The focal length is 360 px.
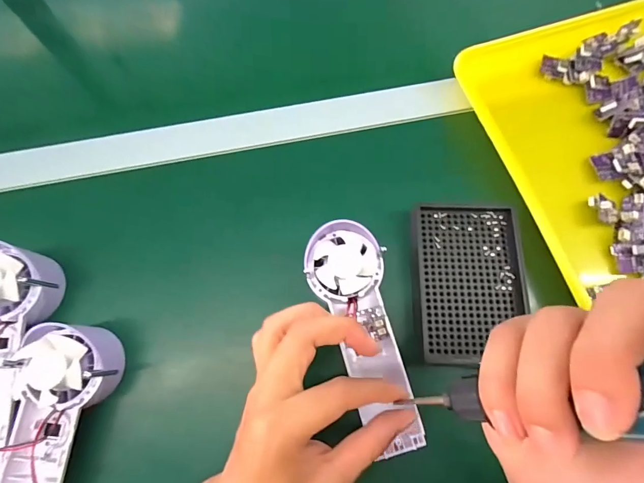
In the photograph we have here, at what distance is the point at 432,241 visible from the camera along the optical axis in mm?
320

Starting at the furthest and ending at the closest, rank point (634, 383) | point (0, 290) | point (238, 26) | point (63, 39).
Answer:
point (238, 26) → point (63, 39) → point (0, 290) → point (634, 383)

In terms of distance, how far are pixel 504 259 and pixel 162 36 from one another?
91.8cm

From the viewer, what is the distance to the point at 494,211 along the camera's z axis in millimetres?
327

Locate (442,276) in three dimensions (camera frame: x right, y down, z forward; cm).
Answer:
(10.5, 3.0, 31.2)

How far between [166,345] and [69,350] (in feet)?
0.410

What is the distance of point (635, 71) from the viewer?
0.370 meters

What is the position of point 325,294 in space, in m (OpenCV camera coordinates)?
(0.003, 0.043, 0.289)

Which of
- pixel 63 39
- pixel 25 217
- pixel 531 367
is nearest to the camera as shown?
pixel 531 367

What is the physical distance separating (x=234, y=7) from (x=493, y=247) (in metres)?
0.905

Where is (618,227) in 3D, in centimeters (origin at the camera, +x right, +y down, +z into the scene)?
(27.2, -1.3, 33.0)

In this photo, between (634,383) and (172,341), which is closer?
(634,383)

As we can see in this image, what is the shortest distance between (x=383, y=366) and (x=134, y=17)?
915 millimetres

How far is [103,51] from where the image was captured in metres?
0.787

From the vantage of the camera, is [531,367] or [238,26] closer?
[531,367]

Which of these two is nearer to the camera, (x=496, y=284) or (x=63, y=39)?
(x=496, y=284)

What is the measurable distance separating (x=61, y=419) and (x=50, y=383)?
32 mm

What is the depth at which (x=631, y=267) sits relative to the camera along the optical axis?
12.55 inches

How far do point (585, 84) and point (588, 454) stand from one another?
0.374 m

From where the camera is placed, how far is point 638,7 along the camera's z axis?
373mm

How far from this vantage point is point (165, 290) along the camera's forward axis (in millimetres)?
396

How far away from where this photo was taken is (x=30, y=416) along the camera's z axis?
0.260 m

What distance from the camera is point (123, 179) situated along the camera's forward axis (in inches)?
15.68
